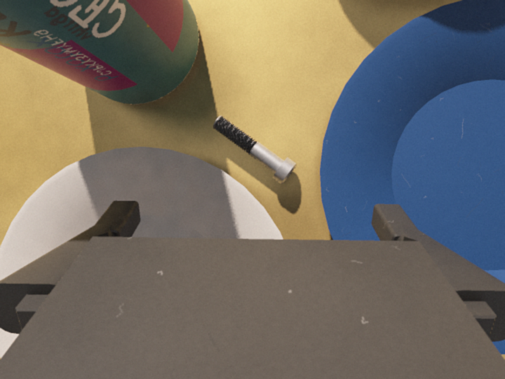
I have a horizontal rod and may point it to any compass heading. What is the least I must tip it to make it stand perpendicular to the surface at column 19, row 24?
About 0°.
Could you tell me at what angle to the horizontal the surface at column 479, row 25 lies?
About 14°.
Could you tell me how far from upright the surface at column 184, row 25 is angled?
About 0°.
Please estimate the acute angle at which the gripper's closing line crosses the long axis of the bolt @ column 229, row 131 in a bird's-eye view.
About 36°.
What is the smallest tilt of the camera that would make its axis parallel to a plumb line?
About 6°.
